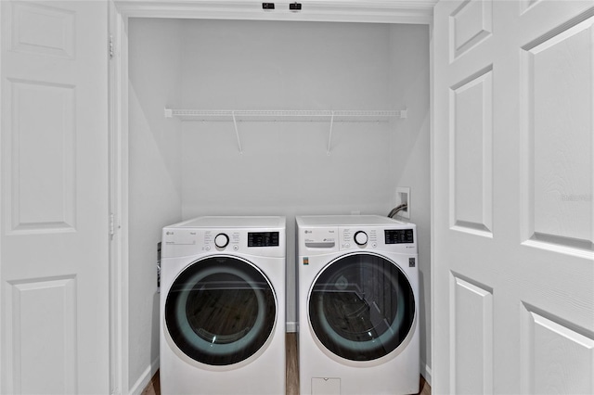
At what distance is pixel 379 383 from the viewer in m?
1.64

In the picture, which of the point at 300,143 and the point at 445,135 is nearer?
the point at 445,135

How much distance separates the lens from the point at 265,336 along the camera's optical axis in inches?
63.1

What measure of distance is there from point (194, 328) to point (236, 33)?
2102 mm

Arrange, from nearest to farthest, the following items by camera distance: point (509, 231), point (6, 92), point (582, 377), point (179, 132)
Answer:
point (582, 377) < point (509, 231) < point (6, 92) < point (179, 132)

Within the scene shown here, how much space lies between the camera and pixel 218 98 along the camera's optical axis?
2.34 meters

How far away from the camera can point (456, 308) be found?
46.8 inches

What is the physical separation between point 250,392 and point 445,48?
1.90 metres

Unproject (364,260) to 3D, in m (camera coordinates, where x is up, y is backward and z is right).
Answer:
(-0.34, -1.65, 0.37)

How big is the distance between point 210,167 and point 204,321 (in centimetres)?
118

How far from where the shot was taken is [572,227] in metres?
0.75

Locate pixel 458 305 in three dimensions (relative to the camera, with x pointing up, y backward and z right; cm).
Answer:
(-42, -117, 63)

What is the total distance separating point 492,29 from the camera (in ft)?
3.21

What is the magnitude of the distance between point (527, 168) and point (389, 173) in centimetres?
155

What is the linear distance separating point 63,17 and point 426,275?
2.19 m

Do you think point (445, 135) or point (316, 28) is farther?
point (316, 28)

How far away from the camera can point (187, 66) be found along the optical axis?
2.32 metres

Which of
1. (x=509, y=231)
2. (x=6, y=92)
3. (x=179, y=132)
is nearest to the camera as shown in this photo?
(x=509, y=231)

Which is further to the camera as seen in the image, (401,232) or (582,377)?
(401,232)

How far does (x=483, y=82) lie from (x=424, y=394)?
1.65m

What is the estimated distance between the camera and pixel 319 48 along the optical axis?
7.79ft

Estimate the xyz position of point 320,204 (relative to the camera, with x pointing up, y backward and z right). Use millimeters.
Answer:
(-55, -2398, 188)

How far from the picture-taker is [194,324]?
160 centimetres
